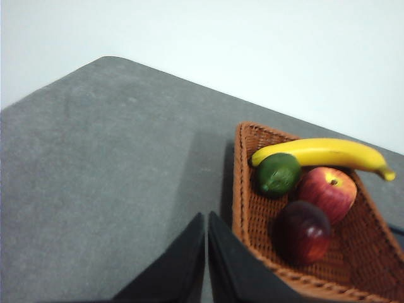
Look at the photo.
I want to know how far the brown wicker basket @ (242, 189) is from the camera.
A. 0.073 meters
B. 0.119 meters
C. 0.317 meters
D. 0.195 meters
C
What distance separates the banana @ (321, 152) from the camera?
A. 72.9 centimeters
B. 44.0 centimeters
B
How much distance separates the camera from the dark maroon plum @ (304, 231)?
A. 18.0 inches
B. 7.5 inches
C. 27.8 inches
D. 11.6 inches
D
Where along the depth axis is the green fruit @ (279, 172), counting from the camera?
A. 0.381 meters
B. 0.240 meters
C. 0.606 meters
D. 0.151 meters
A
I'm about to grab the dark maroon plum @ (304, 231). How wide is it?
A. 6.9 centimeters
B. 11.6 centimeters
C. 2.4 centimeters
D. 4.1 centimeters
A
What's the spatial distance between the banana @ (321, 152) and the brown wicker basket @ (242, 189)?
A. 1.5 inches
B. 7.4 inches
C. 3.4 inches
B
